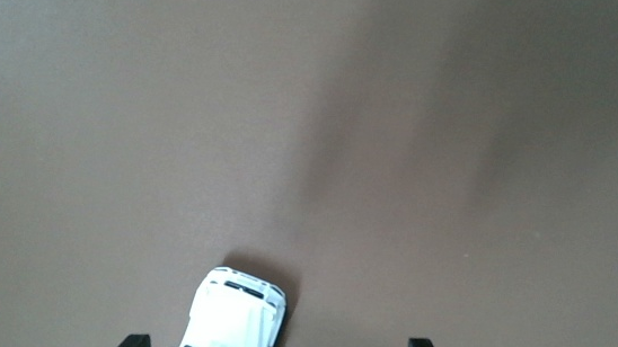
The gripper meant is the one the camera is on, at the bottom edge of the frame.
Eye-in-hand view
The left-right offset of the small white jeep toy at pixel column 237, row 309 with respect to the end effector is 3.0 centimeters to the left.
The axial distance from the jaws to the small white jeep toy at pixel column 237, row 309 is 8.0 centimeters.
